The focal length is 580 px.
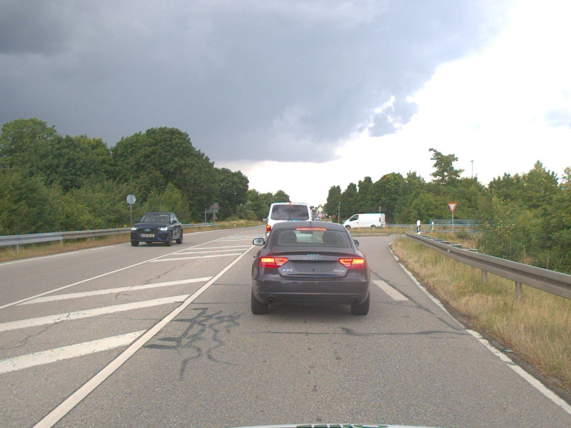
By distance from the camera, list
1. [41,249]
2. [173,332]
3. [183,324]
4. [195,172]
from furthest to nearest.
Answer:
1. [195,172]
2. [41,249]
3. [183,324]
4. [173,332]

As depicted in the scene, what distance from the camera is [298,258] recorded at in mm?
8082

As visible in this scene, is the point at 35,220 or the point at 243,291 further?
the point at 35,220

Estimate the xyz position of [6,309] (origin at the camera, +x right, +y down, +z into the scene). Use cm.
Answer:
(-442, 144, 937)

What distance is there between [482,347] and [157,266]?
39.2 ft

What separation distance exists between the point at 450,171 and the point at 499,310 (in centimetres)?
6833

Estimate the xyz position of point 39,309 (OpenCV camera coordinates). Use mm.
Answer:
(-3899, 1450, 9356)

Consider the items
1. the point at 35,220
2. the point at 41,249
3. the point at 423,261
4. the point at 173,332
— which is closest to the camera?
the point at 173,332

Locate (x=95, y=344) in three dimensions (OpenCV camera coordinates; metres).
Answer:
(-2.21, 1.44, 6.82)

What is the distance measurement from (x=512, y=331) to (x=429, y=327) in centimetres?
129

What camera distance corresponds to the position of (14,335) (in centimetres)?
747

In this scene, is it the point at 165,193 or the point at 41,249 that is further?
the point at 165,193

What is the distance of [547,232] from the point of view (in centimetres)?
3086

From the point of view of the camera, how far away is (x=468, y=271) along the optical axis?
474 inches

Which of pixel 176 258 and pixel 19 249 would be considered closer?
pixel 176 258

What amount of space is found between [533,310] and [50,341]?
21.5 feet

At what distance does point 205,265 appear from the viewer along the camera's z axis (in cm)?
1769

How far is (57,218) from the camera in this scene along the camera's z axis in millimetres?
27314

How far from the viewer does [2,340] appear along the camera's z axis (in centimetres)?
705

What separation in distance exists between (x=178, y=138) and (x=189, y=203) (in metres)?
8.72

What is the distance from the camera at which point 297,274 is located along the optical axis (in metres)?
8.01

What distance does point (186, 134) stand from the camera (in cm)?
7393

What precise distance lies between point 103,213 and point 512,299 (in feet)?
97.7
